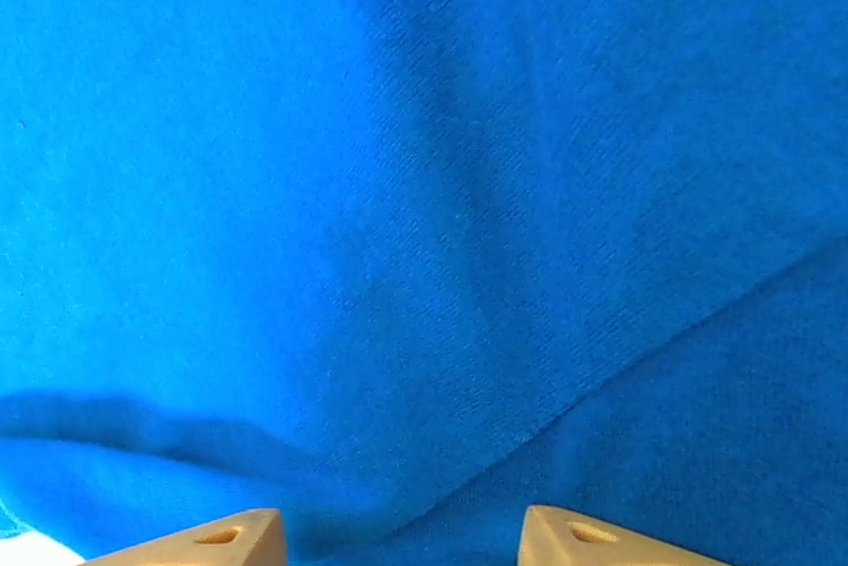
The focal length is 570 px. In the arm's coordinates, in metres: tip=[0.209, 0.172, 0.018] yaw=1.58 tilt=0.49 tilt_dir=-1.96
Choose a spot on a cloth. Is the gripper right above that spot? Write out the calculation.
Cloth: at (398, 268)
Spot straight below the gripper: (436, 499)
Gap right in the picture ≈ -0.007 m
Gap up in the picture ≈ 0.042 m
Picture right, in the arm's axes = (cos(yaw), sin(yaw)) = (cos(1.58), sin(1.58)) = (-0.009, 1.000)
Picture up, in the arm's axes = (-sin(yaw), cos(yaw)) = (-1.000, -0.009)
Move = gap right * picture right + gap up * picture up = -0.007 * (-0.009, 1.000) + 0.042 * (-1.000, -0.009) = (-0.042, -0.007) m
Goal = tip + move = (0.209, 0.172) + (-0.042, -0.007) = (0.167, 0.165) m
Length of the move = sqrt((-0.042)^2 + (-0.007)^2) = 0.043 m
Lined up (within 0.02 m)? 0.043 >= 0.02, so no
